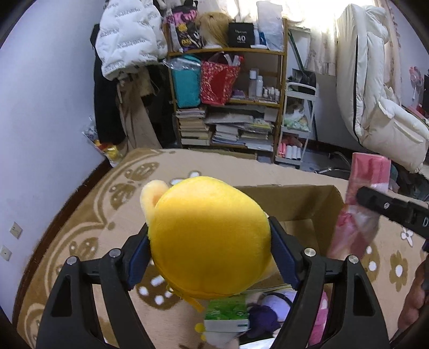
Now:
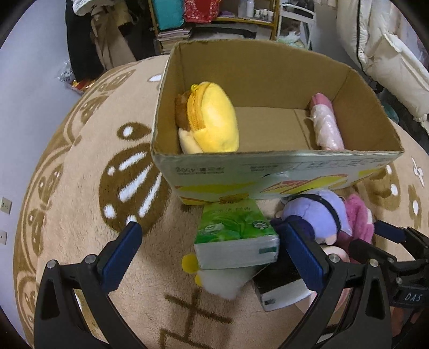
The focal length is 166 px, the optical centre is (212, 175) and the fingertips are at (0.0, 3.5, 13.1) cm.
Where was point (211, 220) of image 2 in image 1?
[214, 307]
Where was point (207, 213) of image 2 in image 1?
[213, 302]
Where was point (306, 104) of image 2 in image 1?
[294, 217]
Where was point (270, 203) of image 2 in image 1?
[255, 294]
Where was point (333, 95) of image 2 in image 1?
[317, 207]
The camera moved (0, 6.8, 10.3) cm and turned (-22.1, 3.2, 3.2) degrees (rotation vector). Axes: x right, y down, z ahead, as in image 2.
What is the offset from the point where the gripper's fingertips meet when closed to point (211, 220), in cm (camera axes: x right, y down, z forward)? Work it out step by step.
Same point in image 1: (214, 307)
Lens distortion: too large to triangulate
Depth ≈ 12.1 cm
Right of the camera = (x − centre x) × depth / focal length = (211 − 212) × 12.1 / 166 = -0.1 cm
Down from the camera = (y − centre y) × depth / focal length = (220 − 175) × 12.1 / 166 = 3.3 cm
From the fingertips = (right, down, depth) − fingertips = (-0.1, 3.3, 12.1) − (0.0, 3.5, 13.1) = (-0.1, -0.2, -1.0) cm
Between the fingers? yes
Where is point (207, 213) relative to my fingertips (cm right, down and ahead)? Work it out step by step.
Same point in image 1: (213, 302)
Lens distortion: too large to triangulate
Depth ≈ 13.9 cm
Right of the camera = (x − centre x) × depth / focal length = (207 − 212) × 13.9 / 166 = -0.4 cm
Down from the camera = (y − centre y) × depth / focal length = (213 − 175) × 13.9 / 166 = 3.2 cm
From the fingertips = (right, down, depth) − fingertips = (-0.4, 3.2, 13.9) − (0.0, 3.5, 13.1) = (-0.4, -0.3, 0.8) cm
Between the fingers? maybe
